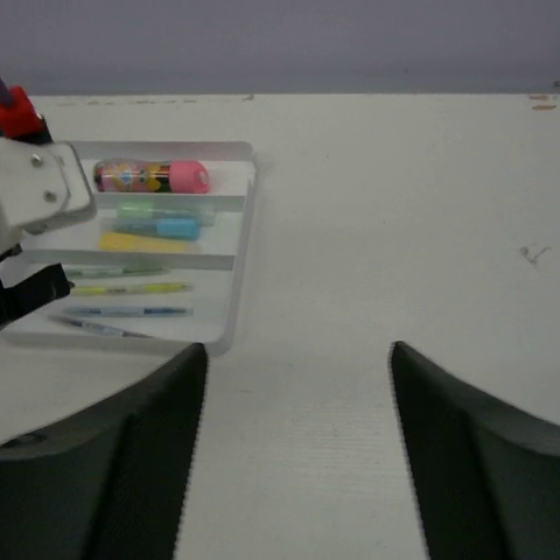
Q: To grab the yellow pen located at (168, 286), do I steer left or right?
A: left
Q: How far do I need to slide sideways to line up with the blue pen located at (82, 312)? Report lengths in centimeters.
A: 24.5 centimetres left
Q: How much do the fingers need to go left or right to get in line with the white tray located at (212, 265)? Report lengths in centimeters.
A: 10.1 centimetres left
